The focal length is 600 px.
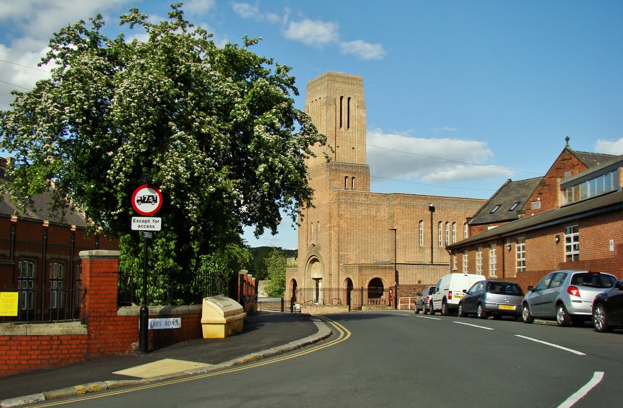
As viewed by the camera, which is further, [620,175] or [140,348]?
[620,175]

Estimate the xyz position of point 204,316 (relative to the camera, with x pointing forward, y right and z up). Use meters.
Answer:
(14.02, -2.51, -2.66)

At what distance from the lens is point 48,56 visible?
15258 mm

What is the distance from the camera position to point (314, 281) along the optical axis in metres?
70.2

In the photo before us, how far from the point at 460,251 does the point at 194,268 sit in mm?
31516

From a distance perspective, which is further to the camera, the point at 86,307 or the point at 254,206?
the point at 254,206

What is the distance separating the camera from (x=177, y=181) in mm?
13938

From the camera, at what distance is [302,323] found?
62.2ft

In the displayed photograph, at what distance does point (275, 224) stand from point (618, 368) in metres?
12.4

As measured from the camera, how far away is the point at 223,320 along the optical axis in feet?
45.6

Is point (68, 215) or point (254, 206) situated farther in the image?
point (68, 215)

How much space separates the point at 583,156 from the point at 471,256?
979cm

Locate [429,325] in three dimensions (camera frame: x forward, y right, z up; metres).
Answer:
(18.69, 3.69, -3.81)

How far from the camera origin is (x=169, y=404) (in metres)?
7.50

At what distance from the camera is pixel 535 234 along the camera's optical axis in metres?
31.5

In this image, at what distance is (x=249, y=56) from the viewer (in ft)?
57.5

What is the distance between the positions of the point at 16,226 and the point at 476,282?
1992 cm

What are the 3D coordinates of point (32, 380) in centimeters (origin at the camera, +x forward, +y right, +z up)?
(988, -463, -293)

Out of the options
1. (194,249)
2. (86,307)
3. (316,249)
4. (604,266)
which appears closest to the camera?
(86,307)

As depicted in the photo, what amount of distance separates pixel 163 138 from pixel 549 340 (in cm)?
1010

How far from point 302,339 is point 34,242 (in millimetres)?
18378

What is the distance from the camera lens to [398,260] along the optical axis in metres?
68.8

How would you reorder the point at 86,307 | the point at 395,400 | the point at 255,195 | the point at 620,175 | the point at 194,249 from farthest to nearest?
the point at 620,175, the point at 255,195, the point at 194,249, the point at 86,307, the point at 395,400
